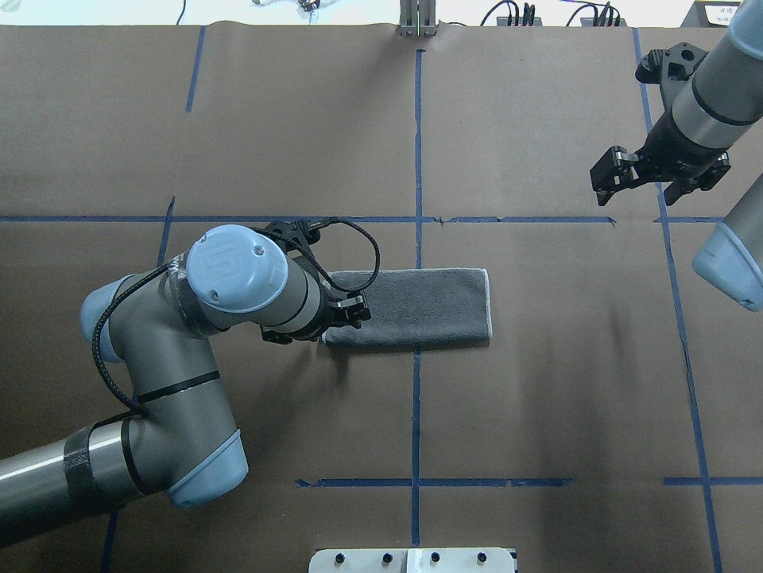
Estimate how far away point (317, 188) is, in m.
0.92
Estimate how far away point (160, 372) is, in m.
0.50
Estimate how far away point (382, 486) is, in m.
0.76
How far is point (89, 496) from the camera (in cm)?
48.3
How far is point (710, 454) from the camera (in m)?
0.77
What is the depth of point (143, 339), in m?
0.50
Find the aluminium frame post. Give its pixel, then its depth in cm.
(417, 17), 99.1 cm
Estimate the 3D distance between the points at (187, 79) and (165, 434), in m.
0.72
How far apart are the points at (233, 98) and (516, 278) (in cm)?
58.7
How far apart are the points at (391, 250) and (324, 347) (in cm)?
18.6
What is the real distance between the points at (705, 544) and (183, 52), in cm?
115.2
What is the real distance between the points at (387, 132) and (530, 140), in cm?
24.6
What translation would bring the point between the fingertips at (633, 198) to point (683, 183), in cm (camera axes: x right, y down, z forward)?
3.3, -0.7, -6.9
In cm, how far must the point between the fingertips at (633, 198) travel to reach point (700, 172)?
13.0
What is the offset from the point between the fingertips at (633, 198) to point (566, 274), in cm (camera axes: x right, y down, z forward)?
-5.5, 9.6, 13.6
